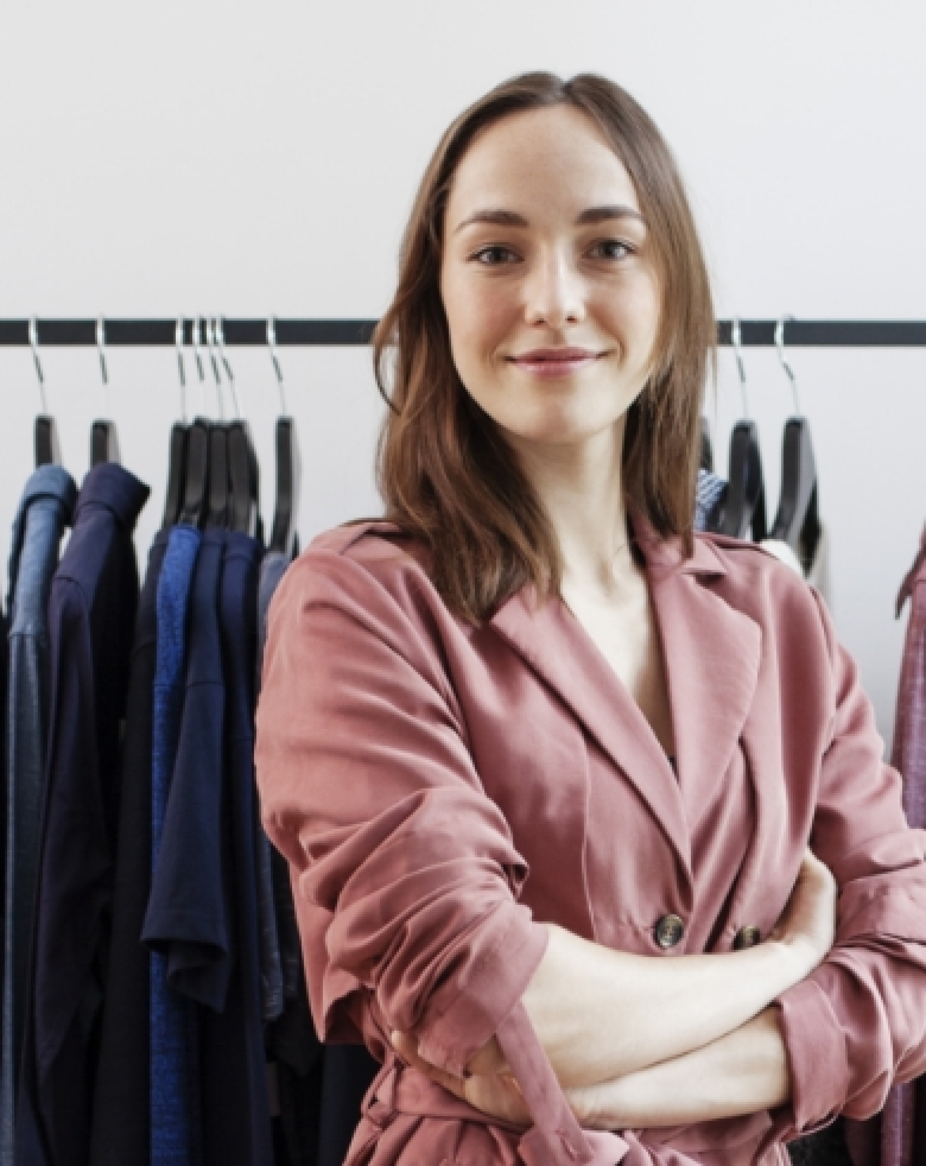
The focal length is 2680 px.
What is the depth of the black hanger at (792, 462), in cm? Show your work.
Endpoints: (788, 323), (786, 546)
Actual span ~ 16.1 cm
Apparent span = sqrt((788 - 786)**2 + (546 - 323)**2) = 223 px
Depth = focal length * actual span / apparent span = 2680 * 16.1 / 223 = 193.5 cm
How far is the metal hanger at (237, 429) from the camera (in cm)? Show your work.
Endpoints: (219, 319), (237, 531)
Actual span ~ 15.3 cm
Apparent span = sqrt((237 - 219)**2 + (531 - 319)**2) = 213 px
Depth = focal length * actual span / apparent span = 2680 * 15.3 / 213 = 192.5 cm
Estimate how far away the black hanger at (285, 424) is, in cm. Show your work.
Endpoints: (276, 321), (278, 553)
Actual span ~ 16.7 cm
Apparent span = sqrt((278 - 276)**2 + (553 - 321)**2) = 232 px
Depth = focal length * actual span / apparent span = 2680 * 16.7 / 232 = 192.9 cm
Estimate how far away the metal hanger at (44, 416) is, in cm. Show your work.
Endpoints: (36, 320), (42, 467)
Actual span ~ 10.8 cm
Apparent span = sqrt((42 - 36)**2 + (467 - 320)**2) = 147 px
Depth = focal length * actual span / apparent span = 2680 * 10.8 / 147 = 196.9 cm
